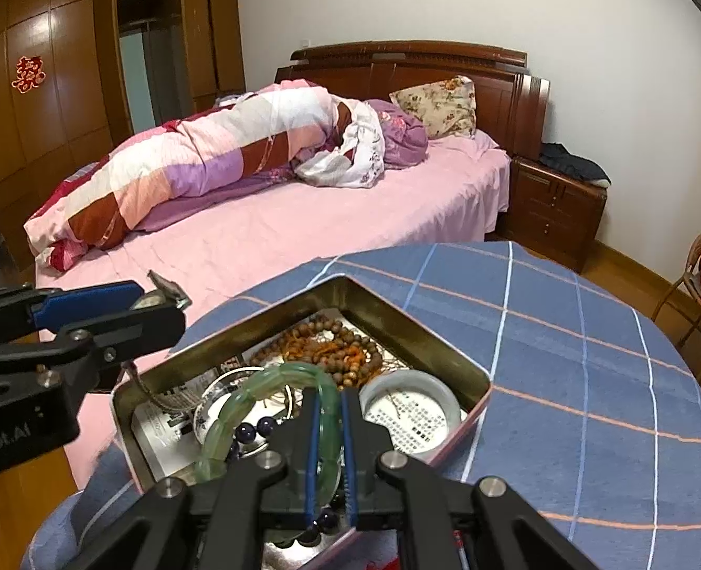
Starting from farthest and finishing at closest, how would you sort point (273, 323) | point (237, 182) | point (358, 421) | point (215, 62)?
point (215, 62) → point (237, 182) → point (273, 323) → point (358, 421)

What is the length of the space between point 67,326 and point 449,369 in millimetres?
212

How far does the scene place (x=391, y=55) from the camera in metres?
1.699

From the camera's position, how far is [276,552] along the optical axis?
0.411 feet

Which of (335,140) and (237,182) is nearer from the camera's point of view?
(237,182)

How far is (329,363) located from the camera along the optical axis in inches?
8.00

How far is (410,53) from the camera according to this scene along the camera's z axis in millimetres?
1621

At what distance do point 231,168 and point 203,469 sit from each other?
0.885 metres

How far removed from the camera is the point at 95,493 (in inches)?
4.99

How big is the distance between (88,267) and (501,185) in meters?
1.637

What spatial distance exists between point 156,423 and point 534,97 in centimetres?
190.7

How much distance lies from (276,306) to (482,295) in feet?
0.653

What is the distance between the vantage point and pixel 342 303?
27.5 cm

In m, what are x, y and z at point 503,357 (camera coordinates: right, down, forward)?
(0.130, 0.057, 0.244)

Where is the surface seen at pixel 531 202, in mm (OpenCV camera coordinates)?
(936, -442, 1434)

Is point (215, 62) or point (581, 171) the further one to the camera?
point (215, 62)

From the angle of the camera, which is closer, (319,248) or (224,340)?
(224,340)

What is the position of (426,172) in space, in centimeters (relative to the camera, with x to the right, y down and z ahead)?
(28.5, -41.8, 111.9)

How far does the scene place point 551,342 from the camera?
25.1cm

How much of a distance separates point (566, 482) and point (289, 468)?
0.205 meters

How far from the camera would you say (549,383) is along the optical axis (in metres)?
0.219

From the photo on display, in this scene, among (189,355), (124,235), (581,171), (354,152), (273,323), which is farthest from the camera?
(581,171)

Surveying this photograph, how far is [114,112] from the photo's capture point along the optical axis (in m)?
1.703
